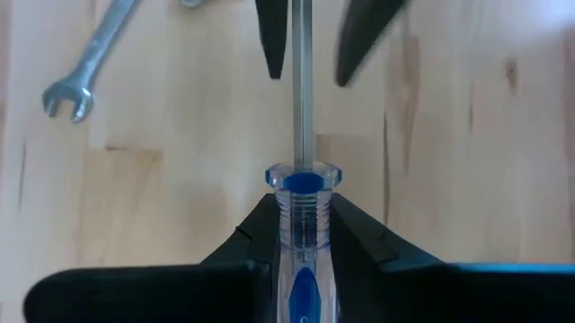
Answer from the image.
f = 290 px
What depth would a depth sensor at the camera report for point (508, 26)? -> 188 mm
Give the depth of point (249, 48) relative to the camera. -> 177 mm
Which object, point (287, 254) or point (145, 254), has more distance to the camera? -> Point (145, 254)
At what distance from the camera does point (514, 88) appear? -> 187 mm
